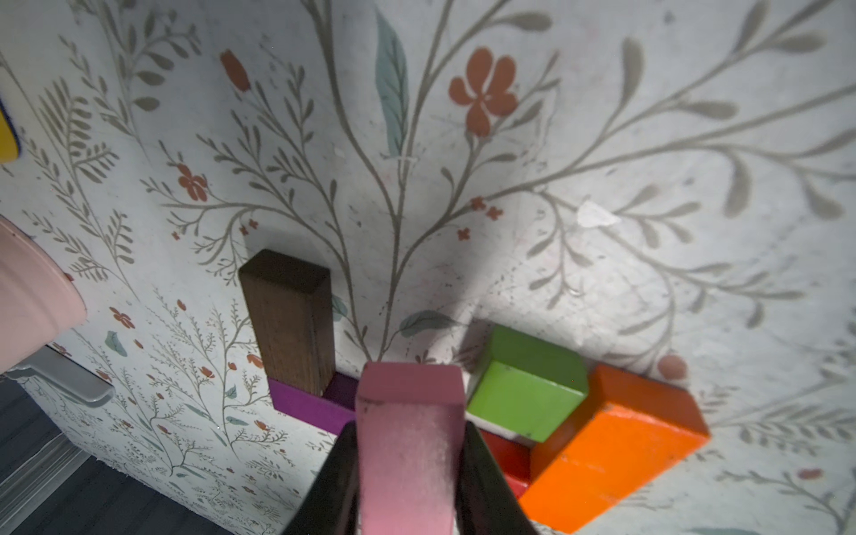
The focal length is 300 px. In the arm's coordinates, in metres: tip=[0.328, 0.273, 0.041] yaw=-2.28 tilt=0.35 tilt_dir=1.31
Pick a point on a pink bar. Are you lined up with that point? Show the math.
Pink bar: pixel (410, 439)
Where the gripper would land: (417, 433)
Error right in the image ≈ 0.001 m
Error up in the image ≈ 0.017 m
Image right, in the arm's axes = (cos(yaw), sin(yaw)) = (cos(-2.28), sin(-2.28)) = (-0.651, -0.759)
Image up, in the arm's axes = (-sin(yaw), cos(yaw)) = (0.759, -0.651)
Move = error right × image right + error up × image up = 0.001 × (-0.651, -0.759) + 0.017 × (0.759, -0.651) = (0.012, -0.012) m
Target = tip + move = (0.328, 0.273) + (0.012, -0.012) = (0.340, 0.261) m
Distance to move = √(0.012² + (-0.012)²) = 0.017 m
Lined up (within 0.02 m)? 0.017 < 0.02, so yes
